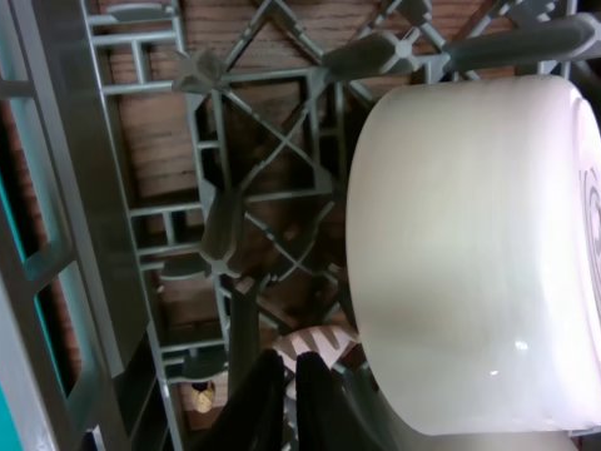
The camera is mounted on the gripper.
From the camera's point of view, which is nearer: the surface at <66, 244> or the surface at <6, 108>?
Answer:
the surface at <66, 244>
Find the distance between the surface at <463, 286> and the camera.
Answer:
0.10 m
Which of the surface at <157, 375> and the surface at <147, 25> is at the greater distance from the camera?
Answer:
the surface at <157, 375>
